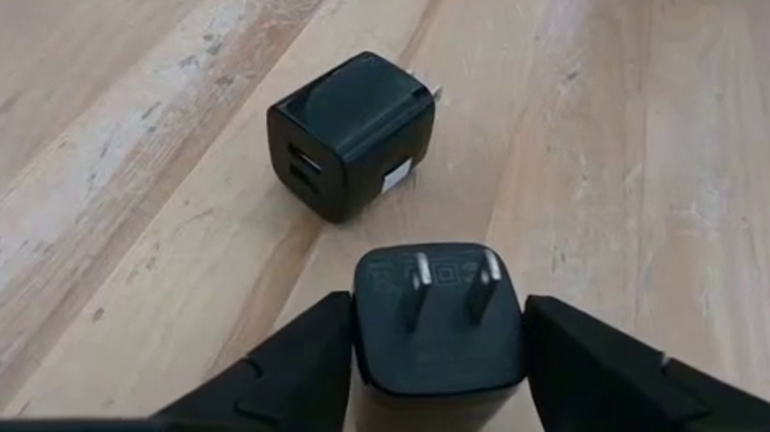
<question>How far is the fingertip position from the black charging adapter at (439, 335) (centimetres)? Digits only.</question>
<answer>1.4</answer>
